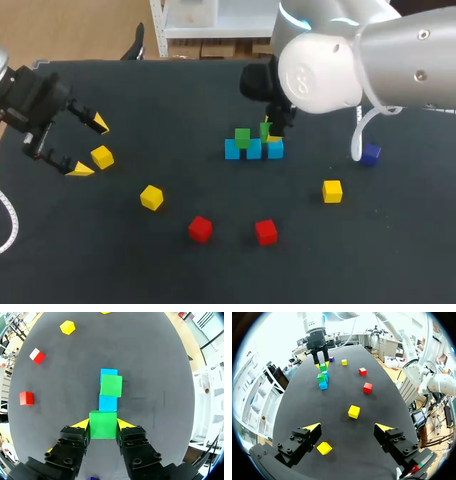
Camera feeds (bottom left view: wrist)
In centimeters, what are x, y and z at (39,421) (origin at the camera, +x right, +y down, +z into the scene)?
(-17.4, 6.7, 15.2)

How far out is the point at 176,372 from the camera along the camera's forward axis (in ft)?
0.669

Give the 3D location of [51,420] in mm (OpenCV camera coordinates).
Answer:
(-135, 59, 157)

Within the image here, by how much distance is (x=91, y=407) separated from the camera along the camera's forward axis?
0.170 metres

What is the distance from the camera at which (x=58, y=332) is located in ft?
0.573

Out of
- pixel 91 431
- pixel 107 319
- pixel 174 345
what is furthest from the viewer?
pixel 174 345

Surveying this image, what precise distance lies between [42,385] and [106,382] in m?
0.166

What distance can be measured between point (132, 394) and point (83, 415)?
0.110 meters

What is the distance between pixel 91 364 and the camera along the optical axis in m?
0.178

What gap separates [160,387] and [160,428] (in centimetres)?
10.4

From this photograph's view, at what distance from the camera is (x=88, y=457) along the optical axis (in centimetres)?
15.9

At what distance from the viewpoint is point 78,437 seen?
0.064 m

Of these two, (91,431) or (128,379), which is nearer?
(91,431)

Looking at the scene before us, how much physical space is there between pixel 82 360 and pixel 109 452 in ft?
0.707

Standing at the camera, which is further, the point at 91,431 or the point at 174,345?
the point at 174,345

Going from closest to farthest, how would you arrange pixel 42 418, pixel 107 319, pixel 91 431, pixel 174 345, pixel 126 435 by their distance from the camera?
pixel 126 435 < pixel 91 431 < pixel 42 418 < pixel 107 319 < pixel 174 345

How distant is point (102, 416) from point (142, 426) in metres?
0.128

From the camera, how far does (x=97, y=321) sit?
0.627 feet

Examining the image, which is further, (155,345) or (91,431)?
(155,345)

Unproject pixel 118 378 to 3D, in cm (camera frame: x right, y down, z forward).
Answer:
(0.9, -2.4, 12.0)

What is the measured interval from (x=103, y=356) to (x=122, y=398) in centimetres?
10.4

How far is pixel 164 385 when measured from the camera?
0.194 m

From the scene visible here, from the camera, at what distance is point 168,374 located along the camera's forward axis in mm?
199
